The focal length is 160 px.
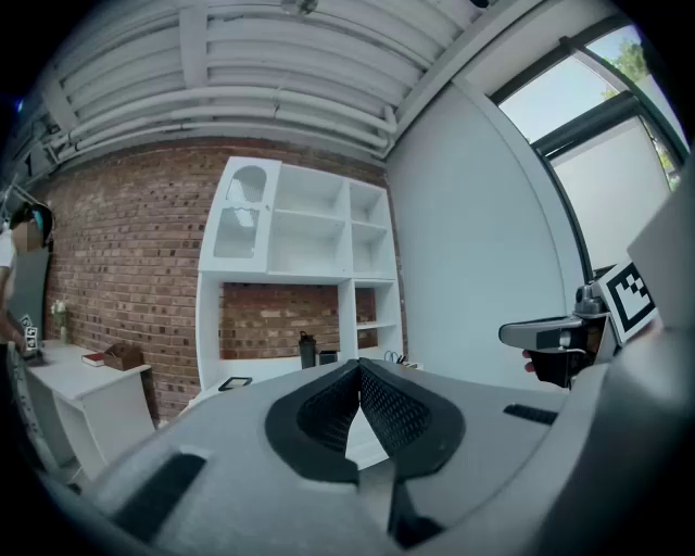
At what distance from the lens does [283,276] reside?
71.3cm

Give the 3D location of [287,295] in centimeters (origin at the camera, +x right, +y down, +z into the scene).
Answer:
(-39.4, 11.4, 95.2)

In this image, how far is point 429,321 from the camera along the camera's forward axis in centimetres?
108.9

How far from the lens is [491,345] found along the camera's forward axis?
0.688 metres

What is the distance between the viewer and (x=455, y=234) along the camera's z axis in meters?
0.923

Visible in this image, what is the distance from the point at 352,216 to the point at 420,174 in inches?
26.58

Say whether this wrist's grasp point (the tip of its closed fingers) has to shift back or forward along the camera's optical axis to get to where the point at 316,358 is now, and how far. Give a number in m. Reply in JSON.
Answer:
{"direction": "forward", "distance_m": 0.711}

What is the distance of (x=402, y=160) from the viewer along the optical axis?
4.392 ft

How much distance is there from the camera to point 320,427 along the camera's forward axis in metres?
0.064

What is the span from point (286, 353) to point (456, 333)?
1.041 metres

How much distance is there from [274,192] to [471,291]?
119.0 cm

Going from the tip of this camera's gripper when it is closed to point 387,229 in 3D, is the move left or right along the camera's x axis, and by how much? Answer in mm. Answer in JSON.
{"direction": "right", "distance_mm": 209}

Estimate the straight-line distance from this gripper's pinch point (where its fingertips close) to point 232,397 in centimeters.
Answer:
8.3

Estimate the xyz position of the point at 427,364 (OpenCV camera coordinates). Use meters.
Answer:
(0.549, 0.641, 1.063)

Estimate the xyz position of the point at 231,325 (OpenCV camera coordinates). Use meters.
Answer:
(-0.683, 0.274, 0.792)

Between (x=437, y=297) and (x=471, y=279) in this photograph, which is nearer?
(x=471, y=279)

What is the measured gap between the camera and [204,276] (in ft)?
1.862

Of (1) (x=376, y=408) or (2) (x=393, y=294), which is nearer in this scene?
(1) (x=376, y=408)

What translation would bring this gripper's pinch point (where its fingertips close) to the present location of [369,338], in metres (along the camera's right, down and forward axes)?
(0.113, 0.372, 0.988)

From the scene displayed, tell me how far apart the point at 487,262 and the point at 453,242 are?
0.253 meters

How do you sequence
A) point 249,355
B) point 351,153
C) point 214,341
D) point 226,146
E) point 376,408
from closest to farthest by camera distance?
point 376,408 → point 214,341 → point 249,355 → point 226,146 → point 351,153

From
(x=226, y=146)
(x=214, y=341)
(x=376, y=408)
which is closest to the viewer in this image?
(x=376, y=408)

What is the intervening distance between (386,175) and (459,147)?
2.768 ft

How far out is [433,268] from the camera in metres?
1.079

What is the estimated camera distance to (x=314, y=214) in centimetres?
80.2

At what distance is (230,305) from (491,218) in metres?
1.533

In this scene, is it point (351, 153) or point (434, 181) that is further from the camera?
point (351, 153)
